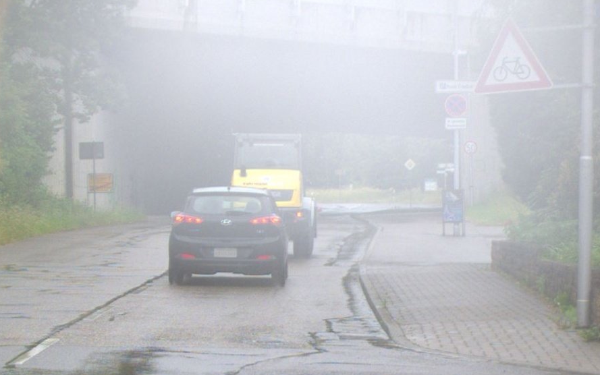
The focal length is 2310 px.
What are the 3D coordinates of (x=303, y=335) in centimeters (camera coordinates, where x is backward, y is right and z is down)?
(-2283, 4, 145)

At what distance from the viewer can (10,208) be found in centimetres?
5506

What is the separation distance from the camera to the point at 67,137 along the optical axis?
240 feet

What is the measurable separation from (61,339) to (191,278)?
490 inches

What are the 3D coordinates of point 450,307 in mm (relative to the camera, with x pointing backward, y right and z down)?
(-26139, 1700, 1348)

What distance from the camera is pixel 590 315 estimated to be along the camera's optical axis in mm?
23235

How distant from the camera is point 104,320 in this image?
949 inches

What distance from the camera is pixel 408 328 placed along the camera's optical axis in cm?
2341

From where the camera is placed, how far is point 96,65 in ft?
255

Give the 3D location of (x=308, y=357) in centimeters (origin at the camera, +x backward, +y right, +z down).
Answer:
(-1979, 7, 145)

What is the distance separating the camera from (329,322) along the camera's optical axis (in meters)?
25.4

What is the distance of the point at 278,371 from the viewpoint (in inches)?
707

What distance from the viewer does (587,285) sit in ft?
82.0

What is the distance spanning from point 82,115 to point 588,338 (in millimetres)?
52675
